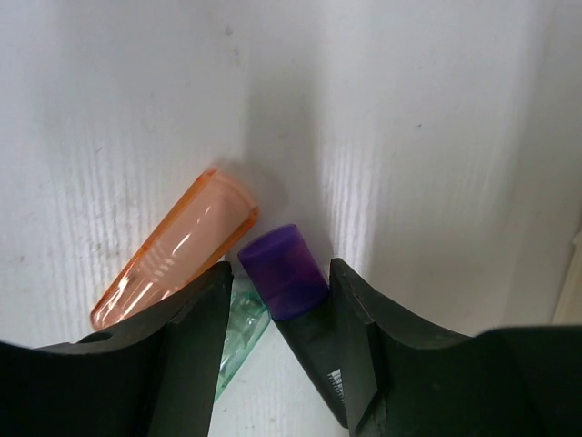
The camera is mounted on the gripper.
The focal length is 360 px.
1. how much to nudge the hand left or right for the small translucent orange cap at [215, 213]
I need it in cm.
left by 2.3 centimeters
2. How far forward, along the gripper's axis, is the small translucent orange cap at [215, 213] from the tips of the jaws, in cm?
about 0.6 centimeters
